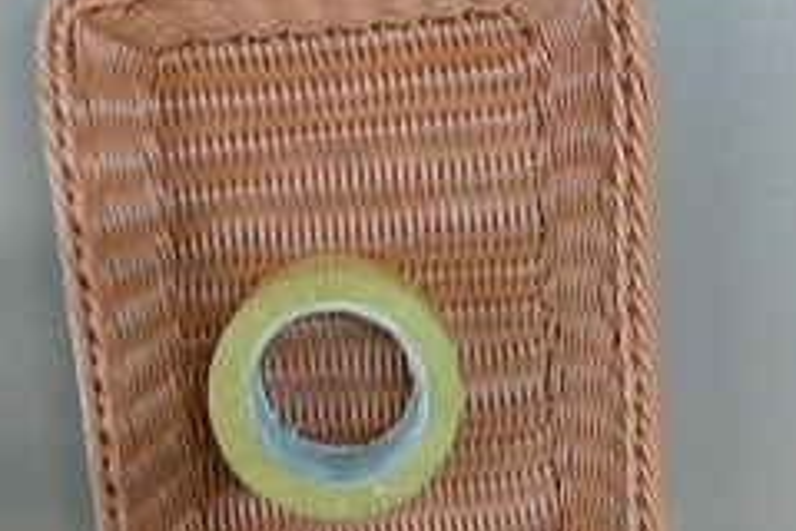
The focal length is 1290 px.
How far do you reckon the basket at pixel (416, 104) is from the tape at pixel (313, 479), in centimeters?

The real-world distance between the basket at pixel (416, 104) and the tape at pixel (313, 479) is approximately 17.6 cm.

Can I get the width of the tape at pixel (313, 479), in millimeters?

The width across the tape at pixel (313, 479) works out to 112 mm.

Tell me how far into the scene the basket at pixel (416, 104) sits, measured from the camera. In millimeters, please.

The distance between the lens and the basket at pixel (416, 104) is 578 mm.

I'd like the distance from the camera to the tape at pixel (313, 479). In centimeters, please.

The estimated depth of the tape at pixel (313, 479) from the camera is 58.7 cm.

